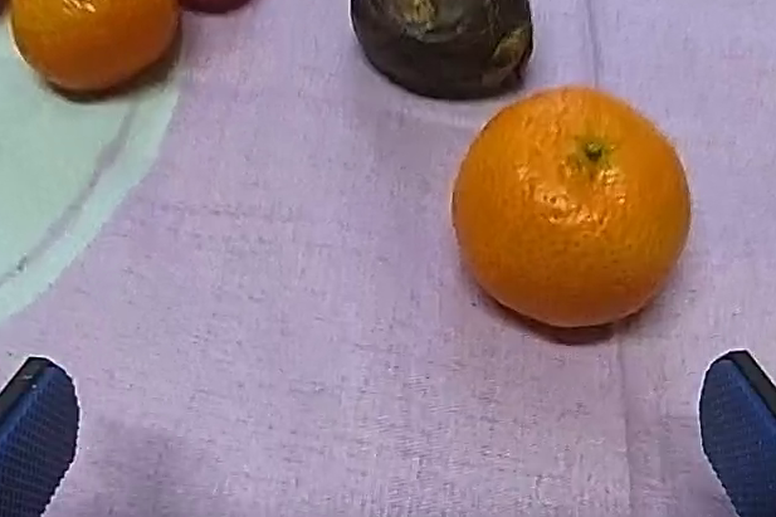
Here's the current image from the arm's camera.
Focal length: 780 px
Query: Someone directly in front of the camera, looking back at it, wants to face the tangerine @ 574,191. Should they turn left or right?
Result: left
Query: Should a centred tool travel towards or away from the right side of the frame to grab the tangerine @ 574,191?
Result: towards
